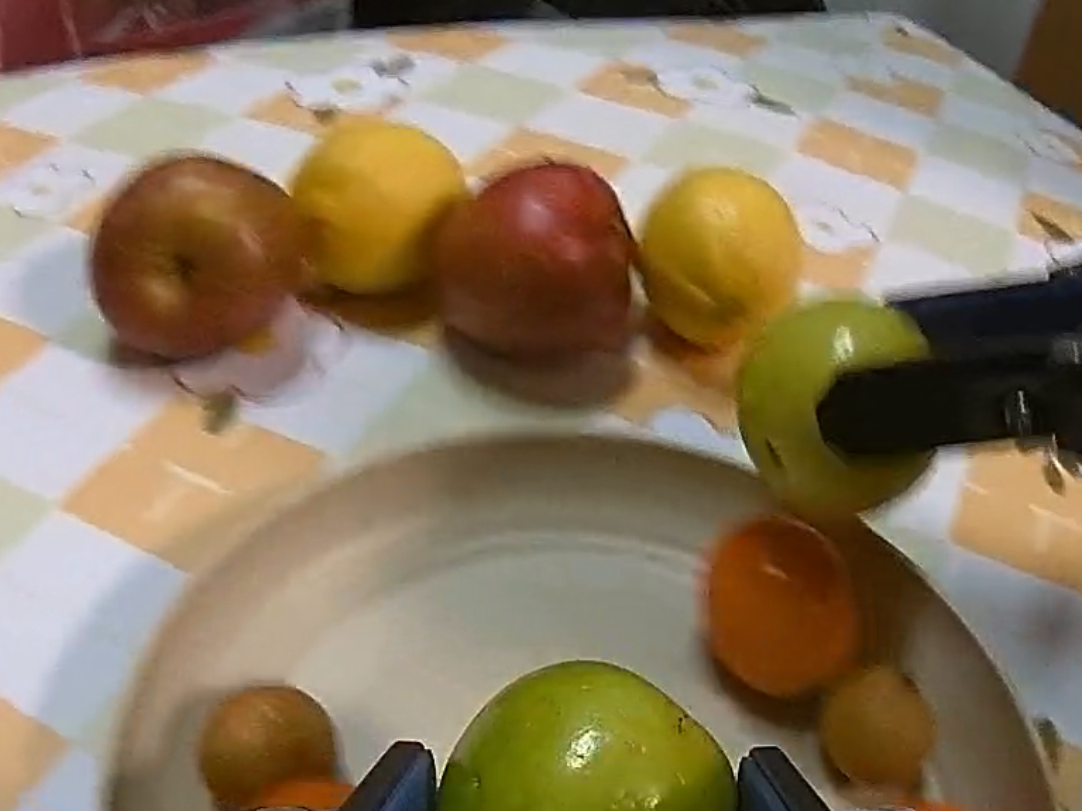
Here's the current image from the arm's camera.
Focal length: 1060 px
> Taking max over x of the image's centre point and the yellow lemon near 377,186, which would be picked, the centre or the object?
the centre
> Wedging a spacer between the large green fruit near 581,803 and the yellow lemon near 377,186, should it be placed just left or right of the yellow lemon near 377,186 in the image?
right
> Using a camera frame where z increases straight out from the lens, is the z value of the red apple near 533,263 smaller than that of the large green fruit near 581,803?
no
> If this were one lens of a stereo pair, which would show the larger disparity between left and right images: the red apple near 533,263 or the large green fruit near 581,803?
the large green fruit
